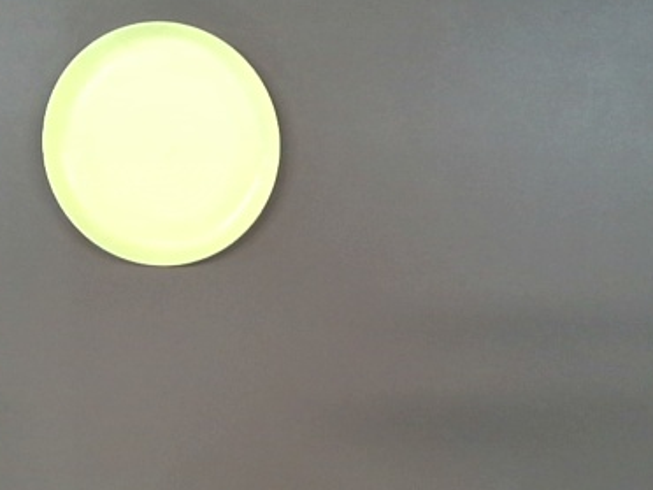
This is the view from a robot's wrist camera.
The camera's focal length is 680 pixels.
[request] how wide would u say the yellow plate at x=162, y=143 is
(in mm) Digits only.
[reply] 187
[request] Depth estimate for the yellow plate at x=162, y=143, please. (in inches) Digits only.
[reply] 21.4
